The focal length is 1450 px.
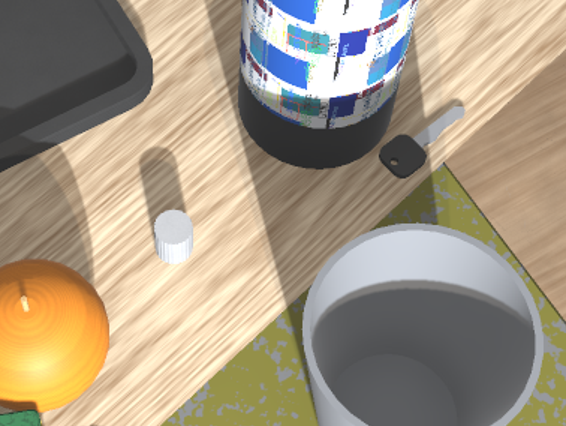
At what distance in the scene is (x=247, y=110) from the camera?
2.236ft

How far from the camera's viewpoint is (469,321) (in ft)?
1.973

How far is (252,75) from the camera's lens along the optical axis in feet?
2.131

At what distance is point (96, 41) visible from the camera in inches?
28.11

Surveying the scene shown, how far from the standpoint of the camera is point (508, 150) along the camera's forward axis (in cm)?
139.2
